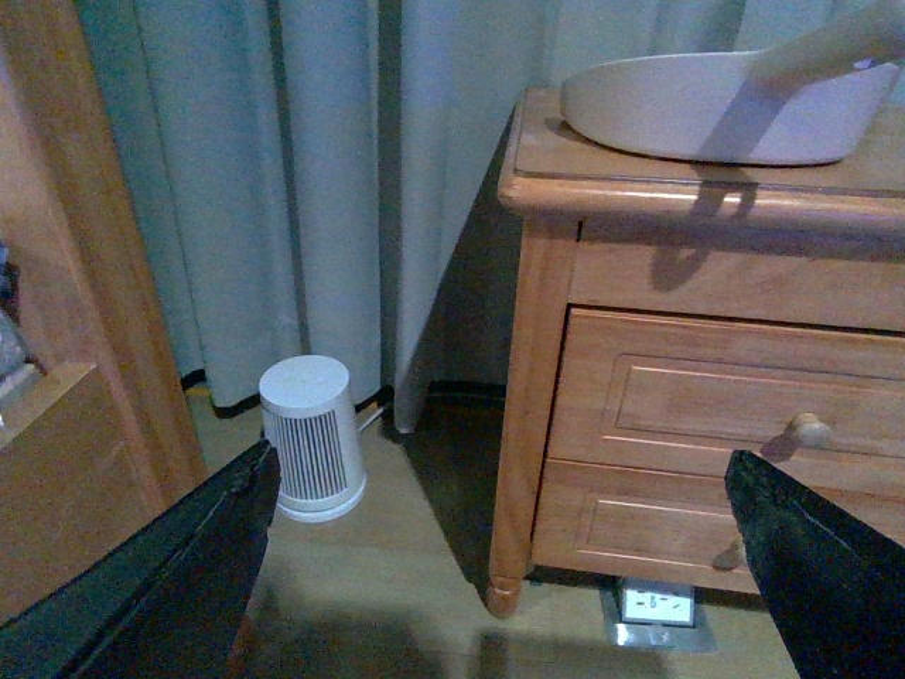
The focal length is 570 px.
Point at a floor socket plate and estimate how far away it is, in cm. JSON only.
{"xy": [658, 608], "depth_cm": 61.9}
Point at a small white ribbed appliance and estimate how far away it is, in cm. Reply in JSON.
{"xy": [311, 434], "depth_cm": 70.0}
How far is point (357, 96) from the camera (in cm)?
63.4
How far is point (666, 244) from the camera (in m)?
0.360
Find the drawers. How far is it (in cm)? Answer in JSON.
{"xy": [707, 412], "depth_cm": 41.9}
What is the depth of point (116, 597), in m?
0.066
